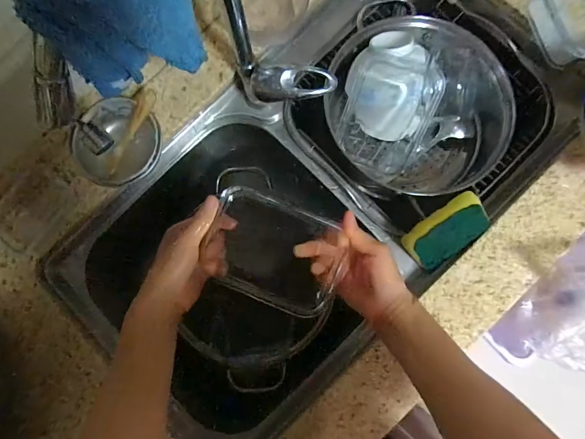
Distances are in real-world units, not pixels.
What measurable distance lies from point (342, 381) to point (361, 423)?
5.4cm

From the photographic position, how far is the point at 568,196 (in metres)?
0.486

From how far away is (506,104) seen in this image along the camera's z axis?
533 mm

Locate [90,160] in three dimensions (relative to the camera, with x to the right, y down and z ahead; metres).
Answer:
(-0.281, -0.082, 0.490)

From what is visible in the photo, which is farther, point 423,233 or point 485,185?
point 485,185

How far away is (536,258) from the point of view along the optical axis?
1.584 ft

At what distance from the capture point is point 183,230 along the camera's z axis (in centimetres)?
37.6

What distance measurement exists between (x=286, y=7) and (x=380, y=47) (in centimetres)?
15.3

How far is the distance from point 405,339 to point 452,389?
2.38 inches

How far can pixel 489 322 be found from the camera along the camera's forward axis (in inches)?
18.47

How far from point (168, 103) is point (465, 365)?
1.648 feet

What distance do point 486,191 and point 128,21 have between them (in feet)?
1.612

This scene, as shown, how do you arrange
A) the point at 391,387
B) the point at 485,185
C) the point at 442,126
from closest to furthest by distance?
1. the point at 391,387
2. the point at 485,185
3. the point at 442,126

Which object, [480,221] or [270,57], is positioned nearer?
[480,221]

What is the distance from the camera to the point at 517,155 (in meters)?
0.533

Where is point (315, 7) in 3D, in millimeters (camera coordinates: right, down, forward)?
(35, -326, 555)

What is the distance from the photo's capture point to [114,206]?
1.746 ft

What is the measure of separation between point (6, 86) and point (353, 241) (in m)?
0.456

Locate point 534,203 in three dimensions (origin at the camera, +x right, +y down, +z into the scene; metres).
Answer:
(0.320, -0.021, 0.485)

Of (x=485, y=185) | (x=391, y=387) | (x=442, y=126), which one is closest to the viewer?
(x=391, y=387)

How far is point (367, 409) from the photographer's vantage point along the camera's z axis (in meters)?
0.460

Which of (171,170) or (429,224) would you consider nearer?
(429,224)

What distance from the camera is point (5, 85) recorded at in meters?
0.424
